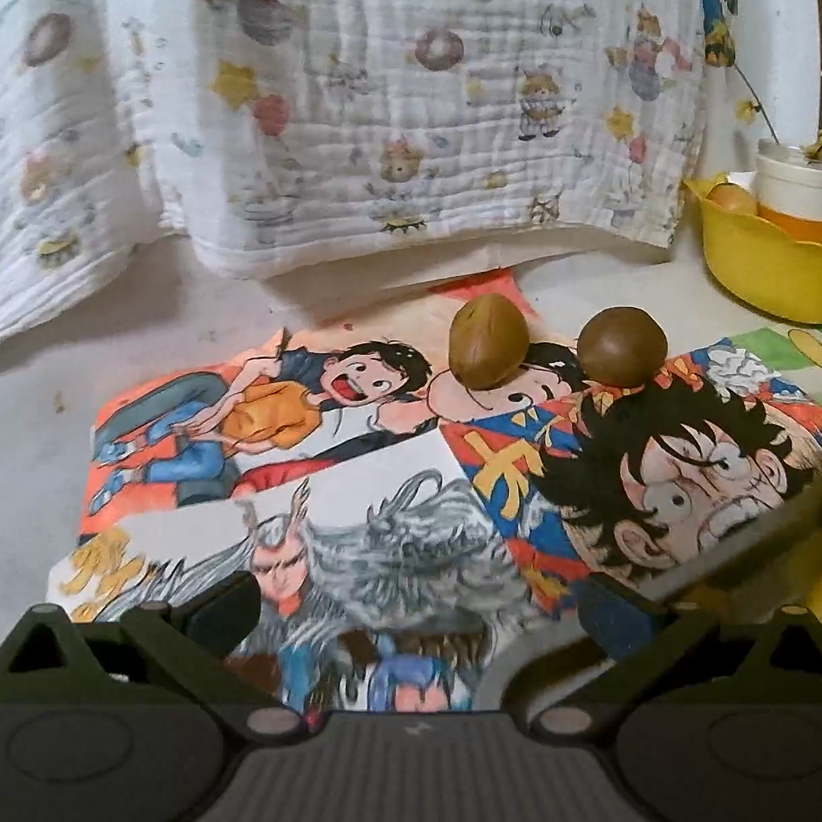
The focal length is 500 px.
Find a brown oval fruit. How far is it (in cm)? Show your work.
Pixel: (487, 335)
Opposite edges: (489, 293), (489, 388)
Size in the image = 388 - 293 = 95 px
True size ~ 6.4 cm
Depth = focal length * true size / size in the image = 500 * 6.4 / 95 = 33.7 cm
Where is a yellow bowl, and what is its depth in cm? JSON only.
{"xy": [798, 281], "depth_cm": 31.0}
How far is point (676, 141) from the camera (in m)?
0.34
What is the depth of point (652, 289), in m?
0.42
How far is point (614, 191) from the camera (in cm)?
36.0
